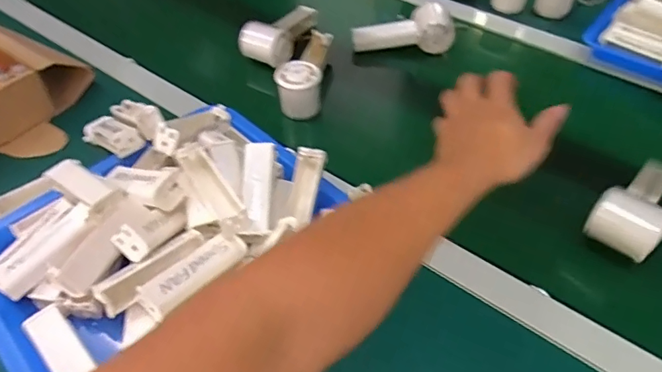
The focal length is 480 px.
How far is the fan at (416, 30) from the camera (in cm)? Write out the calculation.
Opposite edges: (350, 30), (455, 30)
True size ≈ 16.1 cm
Size in the image = 455 − 350 = 105 px
Depth = focal length × true size / size in the image = 480 × 16.1 / 105 = 73.6 cm
